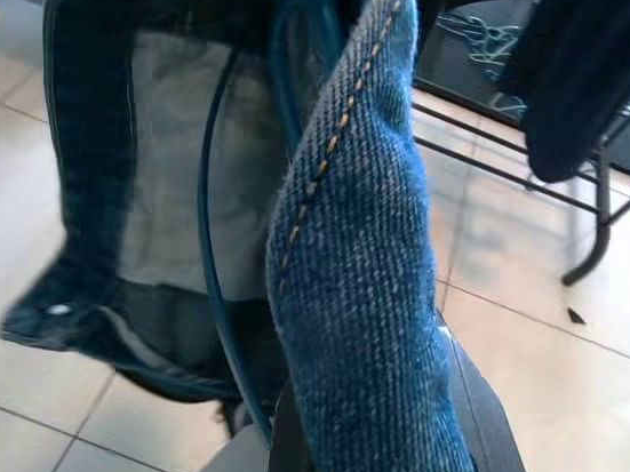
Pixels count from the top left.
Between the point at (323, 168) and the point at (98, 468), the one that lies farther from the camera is the point at (98, 468).
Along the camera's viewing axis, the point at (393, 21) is 2.6in out.
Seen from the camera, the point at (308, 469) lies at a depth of 2.4in.
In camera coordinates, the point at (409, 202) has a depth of 2.4in.
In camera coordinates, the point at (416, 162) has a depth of 2.6in.
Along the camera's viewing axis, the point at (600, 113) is 31.0in out.
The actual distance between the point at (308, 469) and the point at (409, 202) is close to 1.5in.
